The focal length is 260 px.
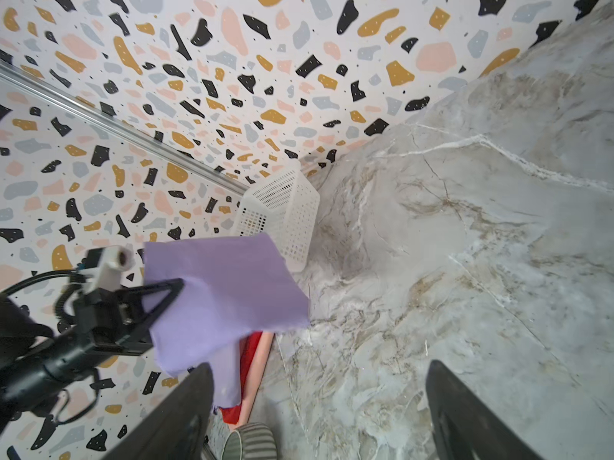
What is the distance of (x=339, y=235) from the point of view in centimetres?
55.0

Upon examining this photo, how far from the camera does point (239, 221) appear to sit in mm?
824

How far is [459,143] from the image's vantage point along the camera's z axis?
0.39m

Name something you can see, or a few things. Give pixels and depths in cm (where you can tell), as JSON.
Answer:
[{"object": "white perforated basket", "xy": [283, 207]}, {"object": "folded lavender t-shirt", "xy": [228, 294], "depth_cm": 33.6}]

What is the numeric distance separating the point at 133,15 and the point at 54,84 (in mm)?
367

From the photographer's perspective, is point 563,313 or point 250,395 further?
point 250,395

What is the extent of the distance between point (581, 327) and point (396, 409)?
0.711ft

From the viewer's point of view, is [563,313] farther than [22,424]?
No

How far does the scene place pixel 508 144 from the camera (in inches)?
12.90

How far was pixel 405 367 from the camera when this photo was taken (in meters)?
0.34

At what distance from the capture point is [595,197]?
24.2cm

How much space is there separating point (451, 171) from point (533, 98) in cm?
12.5

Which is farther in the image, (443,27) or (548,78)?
(443,27)

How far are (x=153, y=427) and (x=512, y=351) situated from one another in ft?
1.05

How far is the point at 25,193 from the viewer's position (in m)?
0.64

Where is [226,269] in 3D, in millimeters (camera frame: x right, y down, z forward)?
(-113, 52, 371)

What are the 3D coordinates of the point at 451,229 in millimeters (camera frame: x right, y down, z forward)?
(202, 0, 352)

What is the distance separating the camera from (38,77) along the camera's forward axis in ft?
2.13
